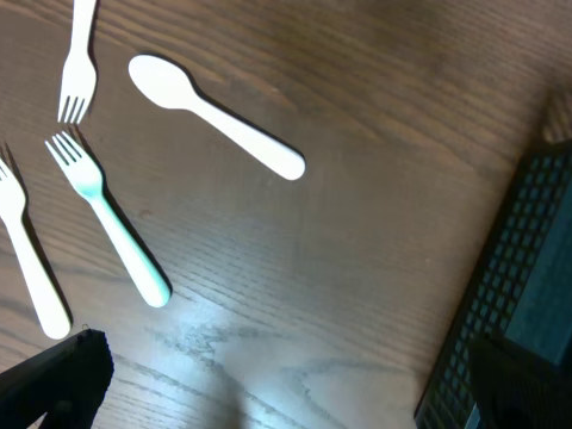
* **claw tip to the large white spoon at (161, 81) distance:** 10.9 inches
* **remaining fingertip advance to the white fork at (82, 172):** 8.9 inches
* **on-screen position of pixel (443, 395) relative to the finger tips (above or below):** below
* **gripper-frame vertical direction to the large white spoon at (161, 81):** up
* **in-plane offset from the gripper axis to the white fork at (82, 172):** left: 6.5 inches / down: 1.4 inches
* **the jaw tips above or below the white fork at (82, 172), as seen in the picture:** below
